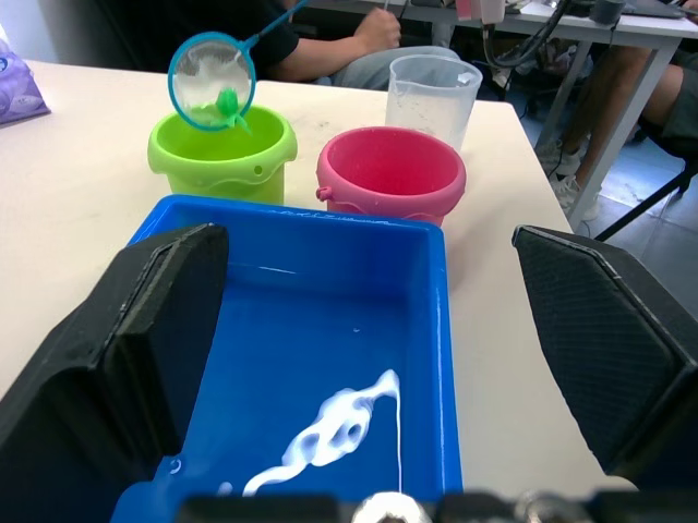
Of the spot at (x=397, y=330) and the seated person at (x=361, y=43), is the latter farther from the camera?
yes
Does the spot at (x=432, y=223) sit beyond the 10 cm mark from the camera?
yes
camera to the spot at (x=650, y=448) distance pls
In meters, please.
roughly 0.063 m
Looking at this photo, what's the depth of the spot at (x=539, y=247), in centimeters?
roughly 9.0 cm
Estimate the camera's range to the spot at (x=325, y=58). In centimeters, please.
roughly 93.1 cm
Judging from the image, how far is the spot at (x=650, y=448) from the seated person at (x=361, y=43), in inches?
roughly 39.5 in
